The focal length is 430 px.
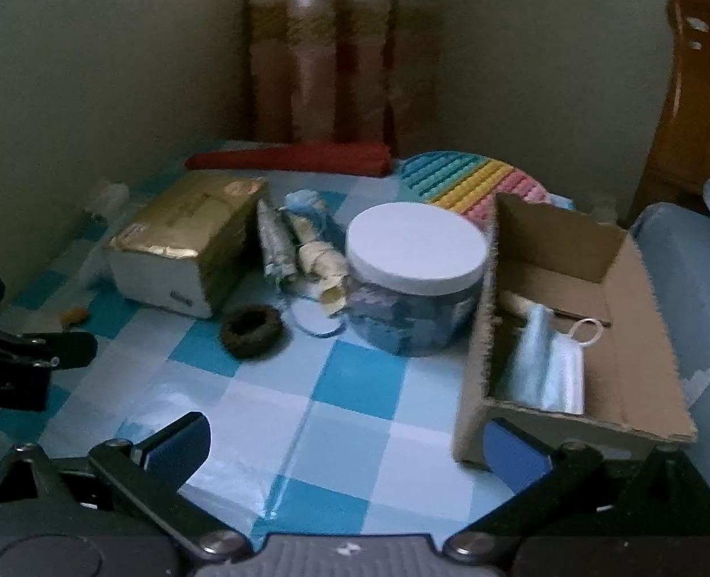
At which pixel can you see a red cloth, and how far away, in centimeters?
(295, 157), 52.4 centimeters

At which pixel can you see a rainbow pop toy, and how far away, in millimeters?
[466, 183], 498 millimeters

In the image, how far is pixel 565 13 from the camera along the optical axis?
0.825 m

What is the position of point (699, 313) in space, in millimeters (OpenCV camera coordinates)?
(622, 30, 584)

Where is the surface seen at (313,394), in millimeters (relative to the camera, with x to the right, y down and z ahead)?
(-26, 67, 264)

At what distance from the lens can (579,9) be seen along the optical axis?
2.639ft

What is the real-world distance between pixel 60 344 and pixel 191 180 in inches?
9.11

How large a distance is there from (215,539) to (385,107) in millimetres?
762

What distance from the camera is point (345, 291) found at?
0.328m

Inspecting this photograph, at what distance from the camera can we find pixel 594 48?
2.780ft

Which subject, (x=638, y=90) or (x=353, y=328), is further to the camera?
(x=638, y=90)

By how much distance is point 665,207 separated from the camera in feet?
2.698

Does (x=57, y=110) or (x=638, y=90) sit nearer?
(x=57, y=110)

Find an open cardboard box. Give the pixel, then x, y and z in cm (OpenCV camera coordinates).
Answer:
(564,266), at (19.4, -2.3, 36.3)

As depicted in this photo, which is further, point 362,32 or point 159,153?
point 362,32

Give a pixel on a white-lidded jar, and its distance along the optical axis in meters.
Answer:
[415,283], 0.254 meters

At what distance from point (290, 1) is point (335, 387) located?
0.555m

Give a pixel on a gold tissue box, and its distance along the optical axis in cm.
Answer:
(192, 249), 28.1 cm

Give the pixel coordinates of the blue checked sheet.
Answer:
[341,420]

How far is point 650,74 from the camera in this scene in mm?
815

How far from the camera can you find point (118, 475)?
0.245 feet

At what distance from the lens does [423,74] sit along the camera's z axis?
0.926 metres

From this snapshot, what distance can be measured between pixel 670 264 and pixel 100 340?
979 mm
